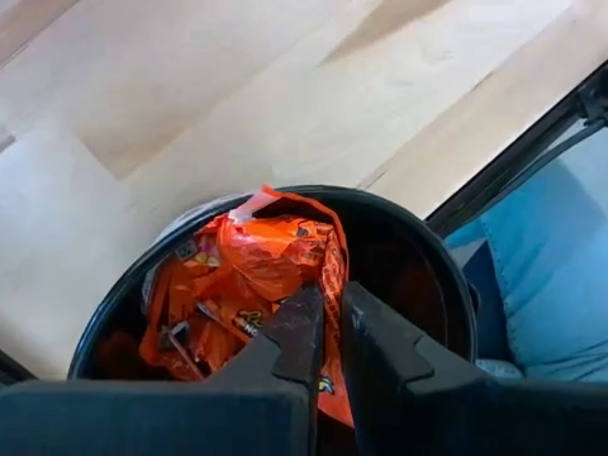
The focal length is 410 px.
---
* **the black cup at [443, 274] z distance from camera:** 15.2 cm
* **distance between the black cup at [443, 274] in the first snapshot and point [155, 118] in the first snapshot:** 16.2 cm
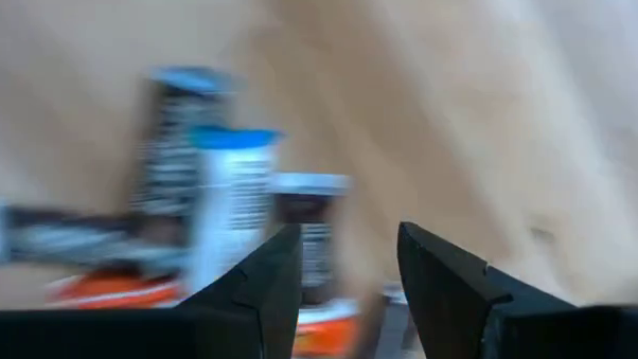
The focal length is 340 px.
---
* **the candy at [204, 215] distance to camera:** 14.5 cm
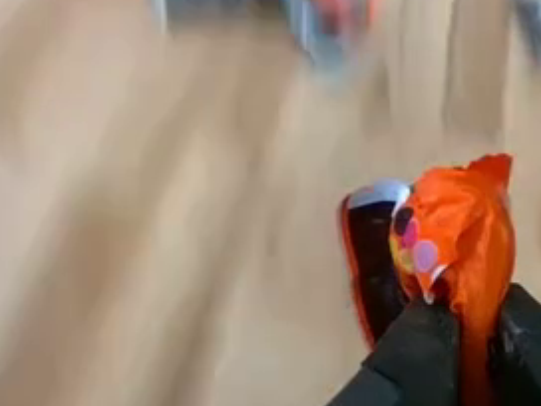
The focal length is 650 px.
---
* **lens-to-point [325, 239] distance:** 34.8 cm
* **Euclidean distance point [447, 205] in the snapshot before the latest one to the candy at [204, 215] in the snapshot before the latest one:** 11.7 cm
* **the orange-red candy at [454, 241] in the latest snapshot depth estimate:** 9.5 cm
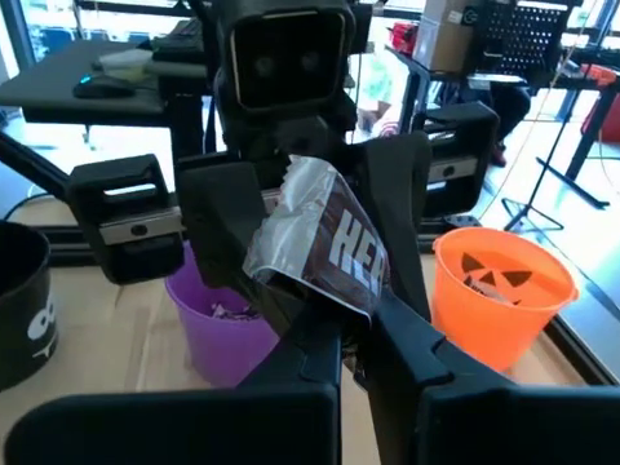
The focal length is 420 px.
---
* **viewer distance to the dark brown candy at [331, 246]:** 9.0 cm
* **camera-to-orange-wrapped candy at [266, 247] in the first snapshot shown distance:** 11.0 cm
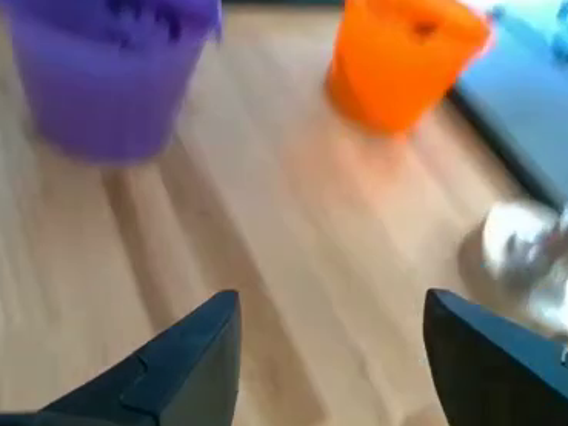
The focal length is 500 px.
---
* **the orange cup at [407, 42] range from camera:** 43.2 cm
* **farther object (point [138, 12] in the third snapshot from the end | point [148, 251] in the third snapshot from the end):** point [138, 12] in the third snapshot from the end
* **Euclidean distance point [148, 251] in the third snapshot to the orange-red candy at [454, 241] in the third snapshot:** 25.9 cm
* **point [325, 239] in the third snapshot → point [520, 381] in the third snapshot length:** 27.7 cm
